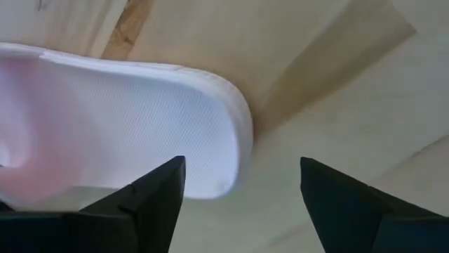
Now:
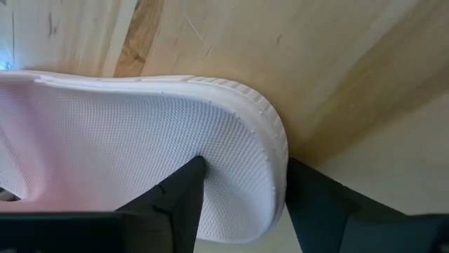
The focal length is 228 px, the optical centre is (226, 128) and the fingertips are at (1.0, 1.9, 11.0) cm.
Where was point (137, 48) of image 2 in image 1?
[127, 32]
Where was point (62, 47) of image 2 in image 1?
[51, 24]
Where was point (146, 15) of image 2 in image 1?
[137, 6]
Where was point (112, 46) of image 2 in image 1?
[103, 28]
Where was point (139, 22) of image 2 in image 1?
[131, 10]
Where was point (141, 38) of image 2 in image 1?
[131, 24]
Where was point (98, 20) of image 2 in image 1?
[91, 3]
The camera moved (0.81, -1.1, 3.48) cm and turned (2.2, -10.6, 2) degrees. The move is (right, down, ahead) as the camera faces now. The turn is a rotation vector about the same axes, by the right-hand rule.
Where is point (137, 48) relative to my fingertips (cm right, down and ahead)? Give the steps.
Same point in image 1: (127, 32)
Lens distortion: small
Without the rotation = (127, 32) rotated by (-2.2, 10.6, -2) degrees = (172, 50)
Shift in x = 172 - 137 = 35 px
Pixels from centre = 172 - 226 = -54 px
Depth = (focal length * move right - pixels from centre * move ahead) / shift = (228 * 0.81 - (-54) * 3.48) / 35 = (184.68 - (-187.92)) / 35 = 372.6 / 35 = 10.6 cm
Right of the camera = (x - centre x) * depth / focal length = (137 - 226) * 10.6 / 228 = -4.1 cm
Down from the camera = (y - centre y) * depth / focal length = (48 - 128) * 10.6 / 228 = -3.7 cm
From the fingertips = (right, down, depth) - fingertips = (-4.1, -3.7, 10.6) - (1.0, 1.9, 11.0) = (-5.1, -5.6, -0.4) cm
Between the fingers? no
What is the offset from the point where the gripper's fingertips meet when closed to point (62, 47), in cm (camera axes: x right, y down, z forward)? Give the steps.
Same point in image 1: (51, 24)
Lens distortion: small
Without the rotation = (51, 24) rotated by (-2.2, 10.6, -2) degrees = (109, 50)
Shift in x = 109 - 62 = 47 px
Pixels from centre = 109 - 226 = -117 px
Depth = (focal length * move right - pixels from centre * move ahead) / shift = (228 * 0.81 - (-117) * 3.48) / 47 = (184.68 - (-407.16)) / 47 = 591.84 / 47 = 12.6 cm
Right of the camera = (x - centre x) * depth / focal length = (62 - 226) * 12.6 / 228 = -9.1 cm
Down from the camera = (y - centre y) * depth / focal length = (47 - 128) * 12.6 / 228 = -4.5 cm
From the fingertips = (right, down, depth) - fingertips = (-9.1, -4.5, 12.6) - (1.0, 1.9, 11.0) = (-10.1, -6.4, 1.6) cm
Between the fingers? no
